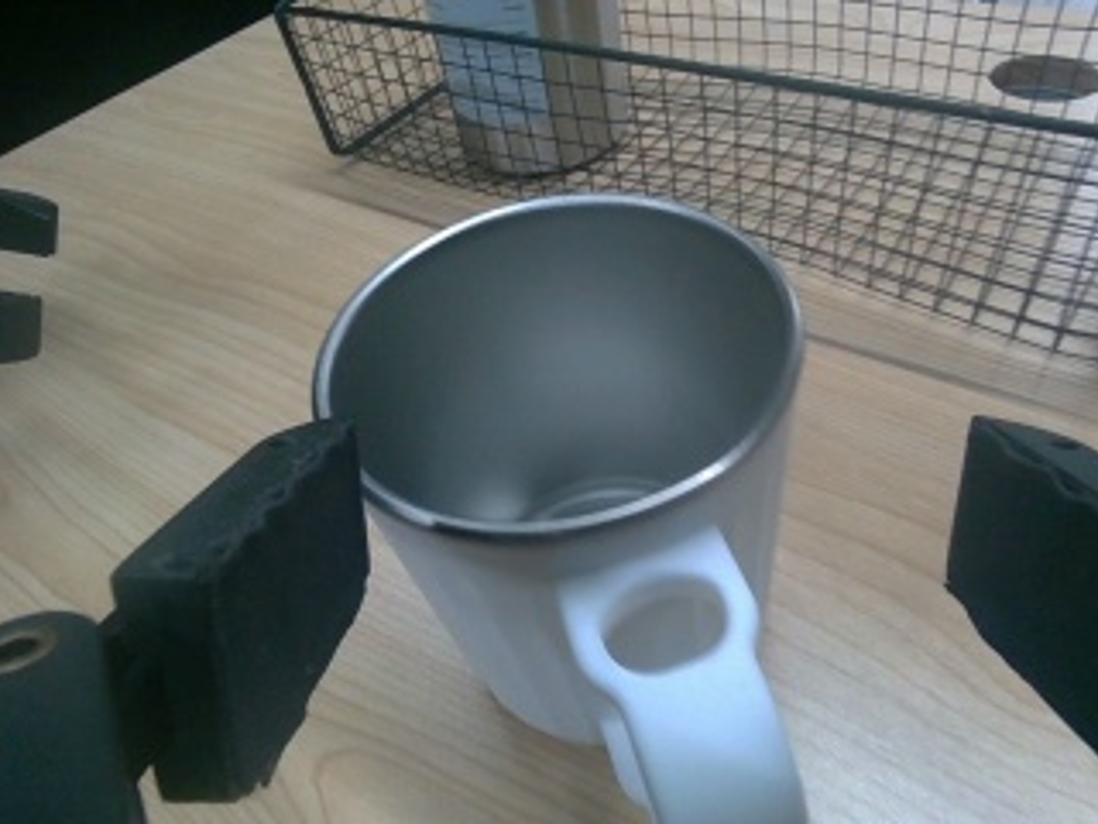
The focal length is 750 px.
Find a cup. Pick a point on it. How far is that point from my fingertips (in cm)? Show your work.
Where the fingertips would meet: at (651, 454), depth ≈ 11.2 cm
Cup: at (561, 362), depth ≈ 18.9 cm
Forward = object depth - fingertip depth = 18.9 - 11.2 = 7.7 cm
Right of the fingertips ≈ -1.7 cm
Down from the fingertips ≈ -1.9 cm
Total distance = √(forward² + right² + down²) = √(7.7² + (-1.7)² + (-1.9)²) = 8.1 cm
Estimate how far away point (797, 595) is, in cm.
20.2
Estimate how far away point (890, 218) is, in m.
0.30
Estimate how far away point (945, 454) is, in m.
0.23
